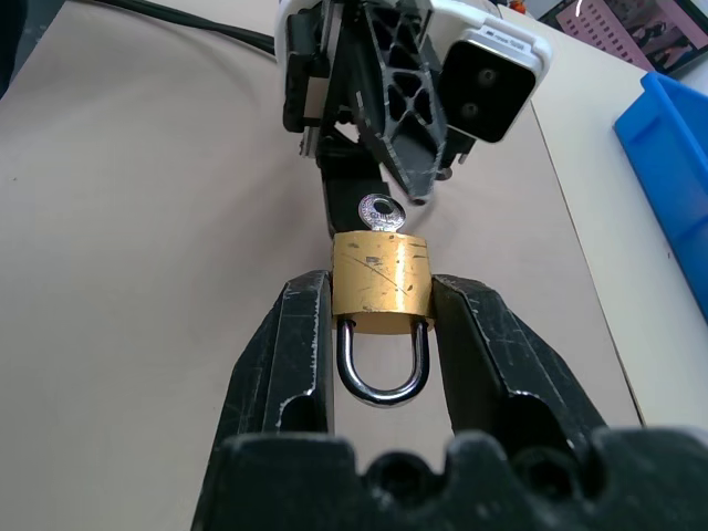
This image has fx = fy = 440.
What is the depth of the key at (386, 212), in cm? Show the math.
Real span ≈ 1.5 cm
Edge pixels: (358, 212), (404, 212)
Span in the image = 404 − 358 = 46 px
Distance = focal length × real span / span in the image = 440 × 1.5 / 46 = 14.3 cm
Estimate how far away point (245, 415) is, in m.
0.062
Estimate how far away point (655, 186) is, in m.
0.428
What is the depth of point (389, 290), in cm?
9.9
